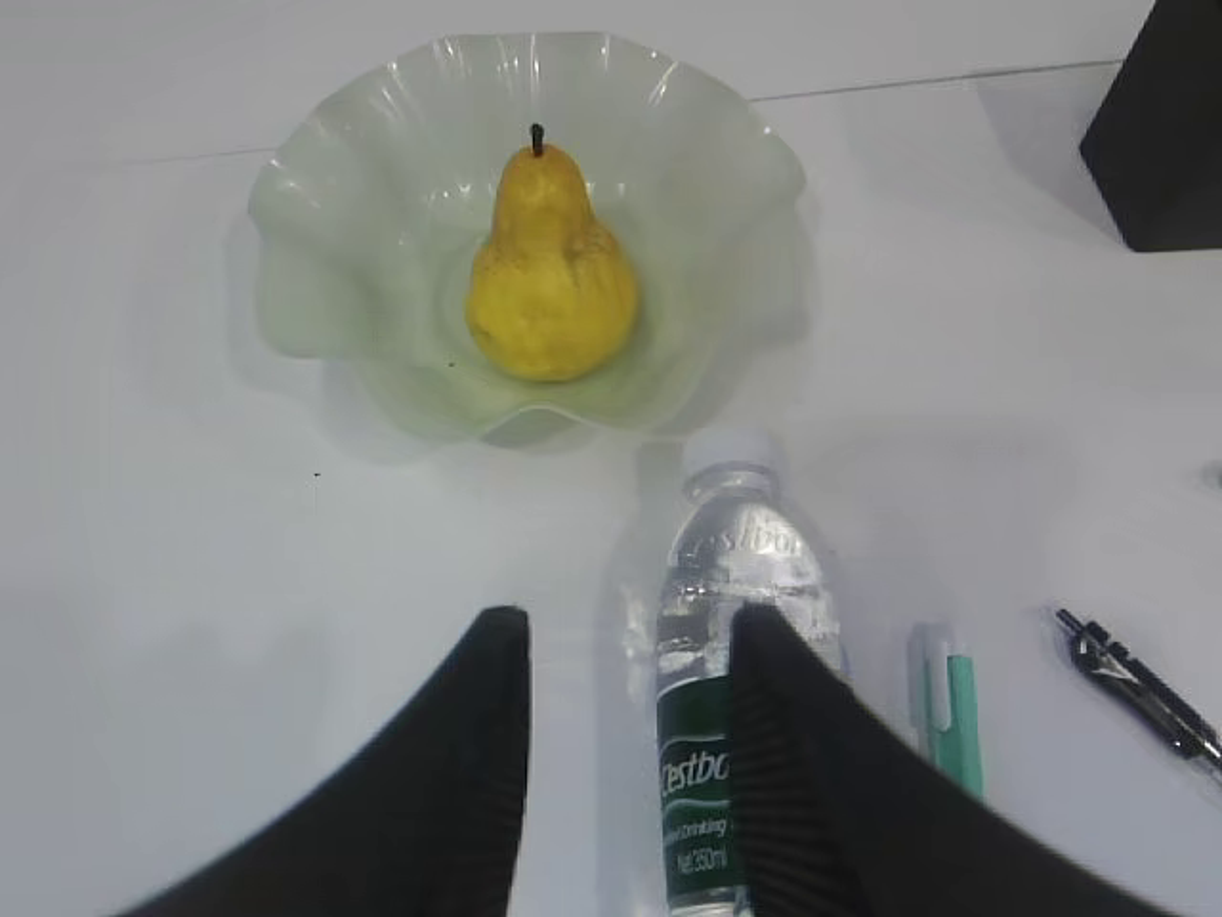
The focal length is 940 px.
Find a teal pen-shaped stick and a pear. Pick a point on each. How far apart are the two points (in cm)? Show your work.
Teal pen-shaped stick: pixel (946, 705), depth ≈ 30.9 cm
Pear: pixel (548, 289), depth ≈ 34.0 cm
Offset in the image plane ≈ 19.3 cm
Depth offset = 34.0 - 30.9 = 3.1 cm
Straight-line distance = √(offset in the image plane² + depth offset²) = √(19.3² + 3.1²) = 19.5 cm
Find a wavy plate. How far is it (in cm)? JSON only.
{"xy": [344, 211], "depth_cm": 39.7}
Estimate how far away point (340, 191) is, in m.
0.395
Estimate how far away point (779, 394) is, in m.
0.389
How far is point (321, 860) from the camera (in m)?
0.067
